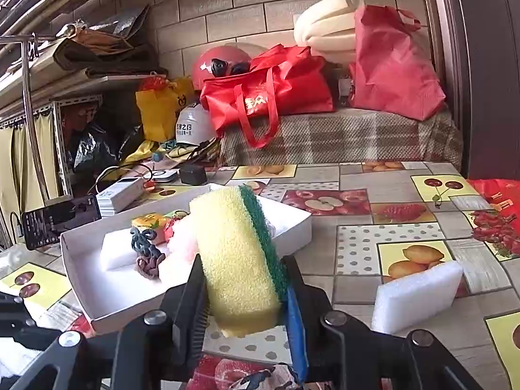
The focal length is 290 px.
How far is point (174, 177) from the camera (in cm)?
77.8
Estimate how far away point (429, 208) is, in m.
0.42
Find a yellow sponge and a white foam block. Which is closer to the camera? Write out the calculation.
Yellow sponge: at (244, 305), depth ≈ 9.4 cm
White foam block: at (404, 301), depth ≈ 19.7 cm
Depths: 9.4 < 19.7
Closer: yellow sponge
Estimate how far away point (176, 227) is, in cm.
33.4
